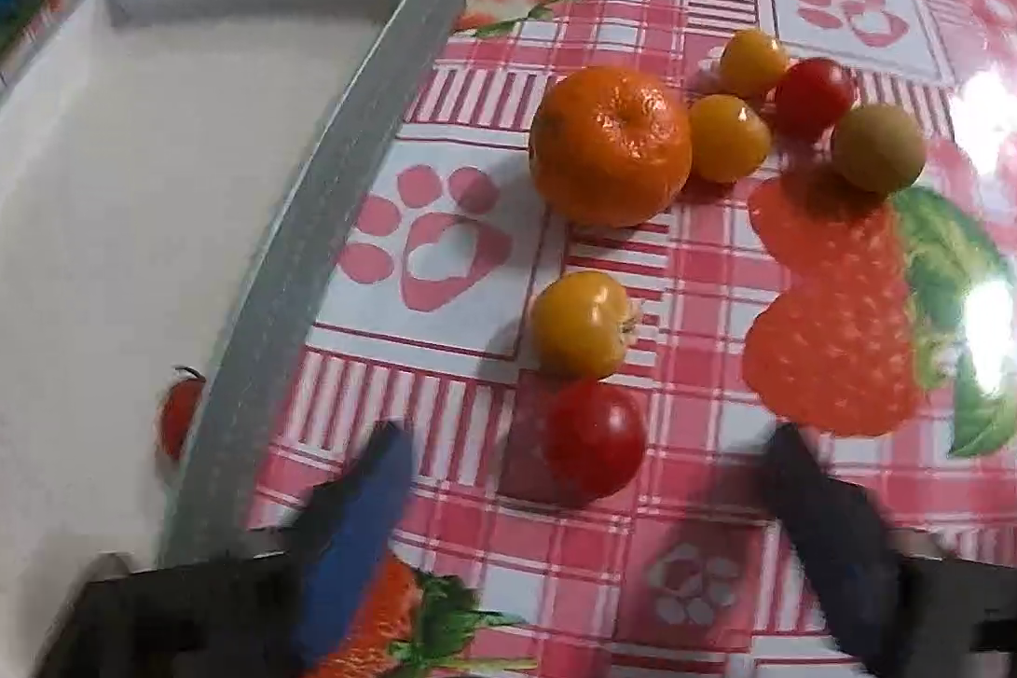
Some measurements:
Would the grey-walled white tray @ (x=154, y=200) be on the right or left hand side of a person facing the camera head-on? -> Right.
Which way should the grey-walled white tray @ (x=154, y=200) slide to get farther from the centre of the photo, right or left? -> Left.
